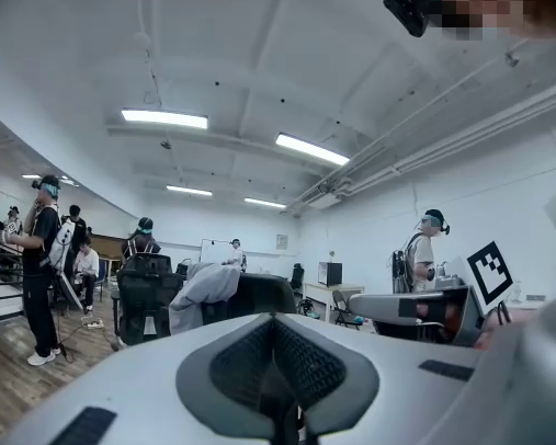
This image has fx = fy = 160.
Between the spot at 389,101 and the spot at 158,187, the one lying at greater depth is the spot at 158,187.
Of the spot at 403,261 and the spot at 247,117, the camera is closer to the spot at 403,261.
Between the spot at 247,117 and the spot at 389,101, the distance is 2.49 metres.
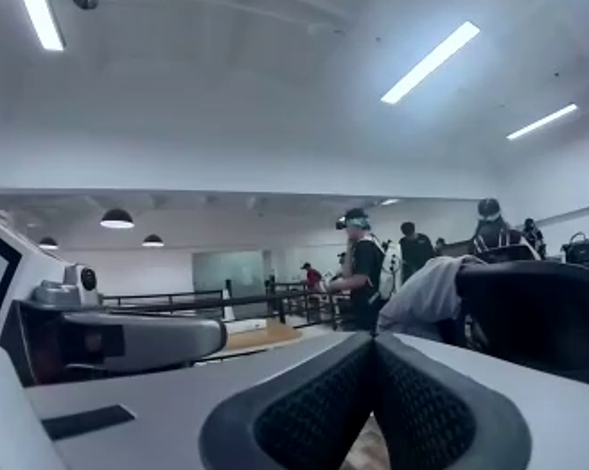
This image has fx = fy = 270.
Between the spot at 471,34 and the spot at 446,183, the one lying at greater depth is the spot at 446,183.
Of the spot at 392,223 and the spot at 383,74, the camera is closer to the spot at 383,74.
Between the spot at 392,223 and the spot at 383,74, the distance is 3.31 metres.
